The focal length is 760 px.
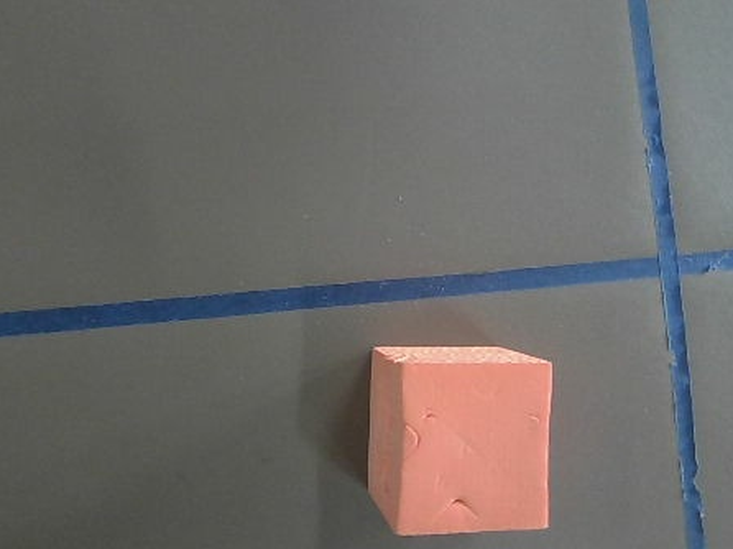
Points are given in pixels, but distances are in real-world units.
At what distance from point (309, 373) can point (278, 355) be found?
16mm

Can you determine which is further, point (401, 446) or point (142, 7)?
point (142, 7)

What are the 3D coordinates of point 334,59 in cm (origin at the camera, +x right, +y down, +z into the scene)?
(-1.4, -9.6, 33.8)

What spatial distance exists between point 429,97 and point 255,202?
3.65 inches

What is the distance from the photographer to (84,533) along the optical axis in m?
0.316

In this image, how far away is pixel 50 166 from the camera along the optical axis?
317 mm

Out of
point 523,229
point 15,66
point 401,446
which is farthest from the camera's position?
point 523,229

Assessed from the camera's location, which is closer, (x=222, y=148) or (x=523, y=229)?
(x=222, y=148)

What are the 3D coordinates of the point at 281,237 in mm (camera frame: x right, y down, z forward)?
(-37, -16, 332)

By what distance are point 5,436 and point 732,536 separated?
1.079 ft

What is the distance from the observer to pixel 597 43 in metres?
0.360

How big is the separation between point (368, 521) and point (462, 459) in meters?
0.075

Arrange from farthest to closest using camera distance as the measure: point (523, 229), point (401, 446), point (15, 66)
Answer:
1. point (523, 229)
2. point (15, 66)
3. point (401, 446)

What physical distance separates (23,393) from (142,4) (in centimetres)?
16.9

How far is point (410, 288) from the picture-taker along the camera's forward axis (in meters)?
0.342

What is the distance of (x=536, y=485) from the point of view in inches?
11.27

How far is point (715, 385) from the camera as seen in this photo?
36.7 cm

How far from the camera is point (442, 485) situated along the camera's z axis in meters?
0.280

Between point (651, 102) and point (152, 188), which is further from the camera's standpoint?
point (651, 102)

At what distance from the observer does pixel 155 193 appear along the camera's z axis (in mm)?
324

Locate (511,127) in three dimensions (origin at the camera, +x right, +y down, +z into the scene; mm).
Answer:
(68, -68, 352)

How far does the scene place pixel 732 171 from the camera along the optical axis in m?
0.371

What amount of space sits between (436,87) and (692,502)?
0.751 feet
